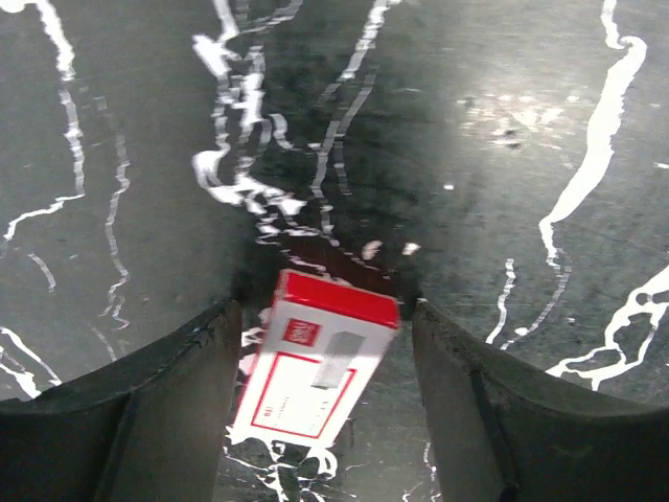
(1) Depth-wise, pixel 549,318 or pixel 354,21: which comes first?
Solution: pixel 354,21
(2) Depth-wise, pixel 663,321 or pixel 109,82: which comes first?
Solution: pixel 109,82
(3) How far is pixel 119,278 from where the picture was taken (centimetres)? A rough figure will do. Write numbers in words.
Solution: fifteen centimetres
(4) Find the distance between pixel 476,307 and the camera. [centimetres] A rough figure will do. Write numbers in words.
Solution: fifteen centimetres
(5) Is pixel 13,257 at less than 30 centimetres from the camera? Yes or no?
Solution: yes
(6) Estimate, in the real 3D scene, the distance from pixel 354,21 to pixel 476,307. [centimetres] A rough figure will do. Write numbers in words.
Solution: nine centimetres
